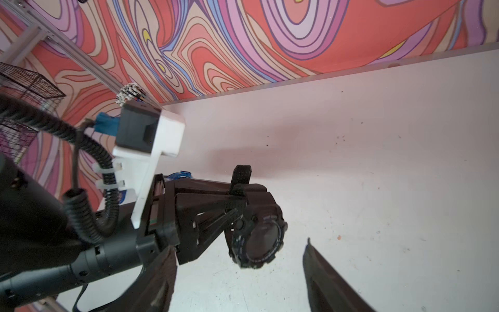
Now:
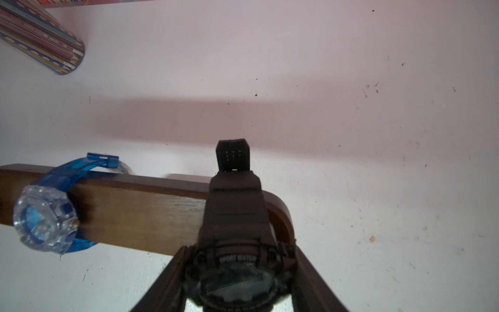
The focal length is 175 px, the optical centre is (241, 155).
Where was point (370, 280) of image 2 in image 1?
[337, 266]
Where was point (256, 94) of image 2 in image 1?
[267, 145]
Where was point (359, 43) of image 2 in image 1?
[333, 111]
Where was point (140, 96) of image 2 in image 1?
[203, 148]
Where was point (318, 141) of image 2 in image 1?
[304, 172]
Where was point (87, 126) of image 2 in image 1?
[175, 165]
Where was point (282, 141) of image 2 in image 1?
[281, 172]
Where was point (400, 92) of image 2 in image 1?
[360, 140]
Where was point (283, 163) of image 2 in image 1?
[282, 185]
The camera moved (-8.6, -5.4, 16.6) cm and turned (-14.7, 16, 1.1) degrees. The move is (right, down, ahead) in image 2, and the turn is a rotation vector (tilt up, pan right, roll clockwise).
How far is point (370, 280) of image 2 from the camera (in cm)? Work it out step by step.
Match in image 1: (337, 266)
Lens distortion: small, but non-square pixels can throw off triangulation
Depth by eye ≈ 22.0 cm
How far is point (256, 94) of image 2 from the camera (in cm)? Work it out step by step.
Match in image 1: (267, 145)
Lens distortion: small
Corrected for the turn = (267, 145) rotated by (14.7, -16, -1.1) degrees = (217, 98)
Disparity in x = 217 - 256 = -39 px
Pixels from centre = 217 - 241 = -24 px
Depth = (focal length * move right - pixels from centre * move ahead) / disparity = (175 * (-8.6) - (-24) * 16.6) / (-39) = (-1505 - (-398.4)) / (-39) = -1106.6 / (-39) = 28.4 cm
